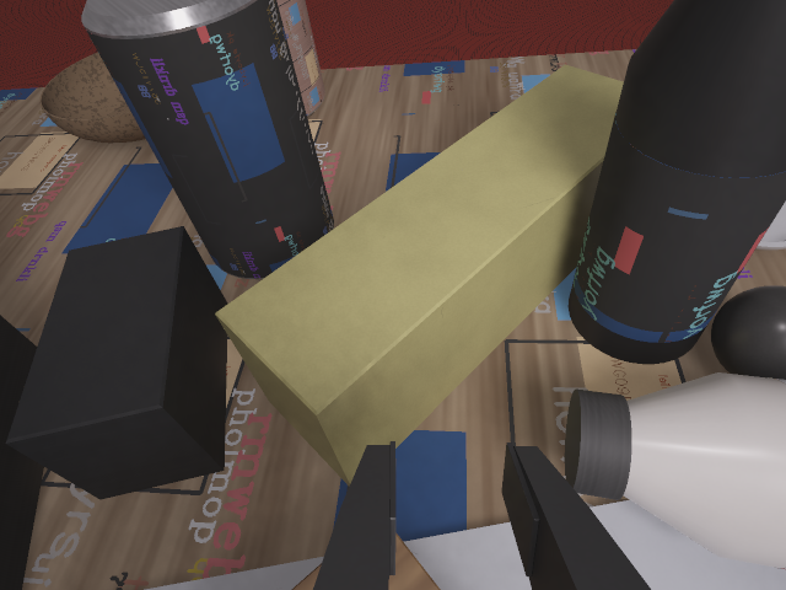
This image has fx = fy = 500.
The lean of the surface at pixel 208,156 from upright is 0°.
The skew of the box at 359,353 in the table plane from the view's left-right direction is 45°.
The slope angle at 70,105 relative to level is 53°.
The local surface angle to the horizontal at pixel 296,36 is 90°.
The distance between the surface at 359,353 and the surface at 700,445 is 91 millimetres.
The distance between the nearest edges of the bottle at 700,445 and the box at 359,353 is 39 millimetres.
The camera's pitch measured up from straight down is 40°.
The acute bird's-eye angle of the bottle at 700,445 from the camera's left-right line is 12°.
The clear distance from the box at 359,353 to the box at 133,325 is 18 millimetres.
